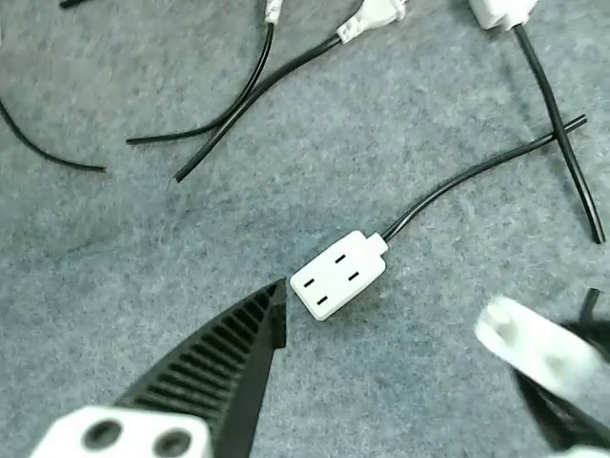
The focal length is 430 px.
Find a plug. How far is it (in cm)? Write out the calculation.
Position in the image: (350, 264)
Edges: (303, 301), (382, 240)
Size in pixels = sqrt((382 - 303)**2 + (301 - 240)**2) = 100 px
True size ~ 5.6 cm
Distance from the camera = focal length * true size / size in pixels = 430 * 5.6 / 100 = 24.1 cm
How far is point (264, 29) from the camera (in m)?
0.266
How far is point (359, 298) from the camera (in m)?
0.251
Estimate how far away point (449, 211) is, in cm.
24.7
